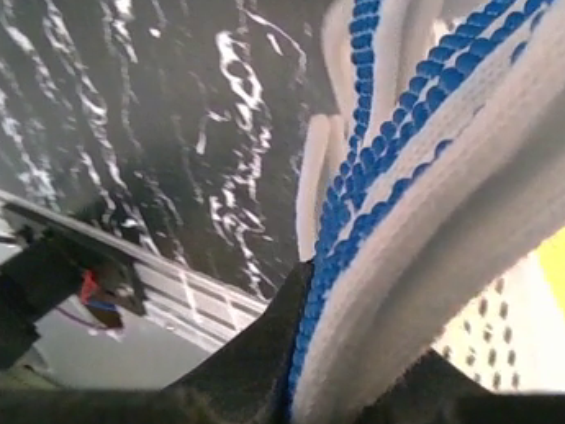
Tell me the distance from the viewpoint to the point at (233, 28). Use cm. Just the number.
32.9
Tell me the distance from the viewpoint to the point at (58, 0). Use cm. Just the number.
41.9
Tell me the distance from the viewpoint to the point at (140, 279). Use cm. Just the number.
58.6
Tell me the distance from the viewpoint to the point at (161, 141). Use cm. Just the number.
43.4
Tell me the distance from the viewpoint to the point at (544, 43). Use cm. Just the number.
6.8
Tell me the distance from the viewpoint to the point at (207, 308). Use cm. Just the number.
53.1
